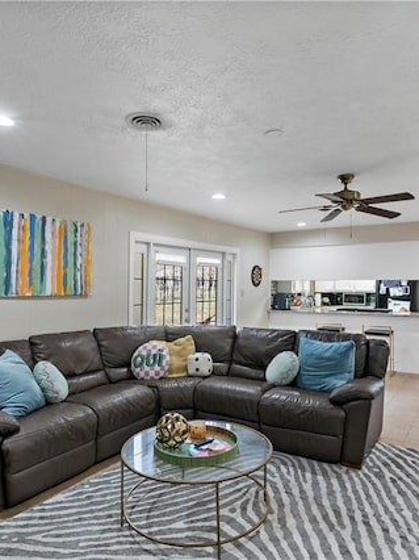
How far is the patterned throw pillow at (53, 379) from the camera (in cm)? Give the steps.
Endpoints: (41, 360), (62, 401)
Real size ≈ 36.4 cm
Apparent size = √((62 - 41)² + (401 - 360)²) = 46 px
Focal length ≈ 420 px
Distance from the camera = focal length · real size / apparent size = 420 · 36.4 / 46 = 332.3 cm
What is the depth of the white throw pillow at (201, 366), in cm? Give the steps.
Endpoints: (186, 364), (213, 364)
Real size ≈ 28.0 cm
Apparent size = 213 - 186 = 27 px
Distance from the camera = focal length · real size / apparent size = 420 · 28.0 / 27 = 435.6 cm
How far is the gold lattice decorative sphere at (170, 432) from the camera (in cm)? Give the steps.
Endpoints: (172, 411), (172, 448)
Real size ≈ 22.2 cm
Apparent size = 448 - 411 = 37 px
Distance from the camera = focal length · real size / apparent size = 420 · 22.2 / 37 = 252.0 cm
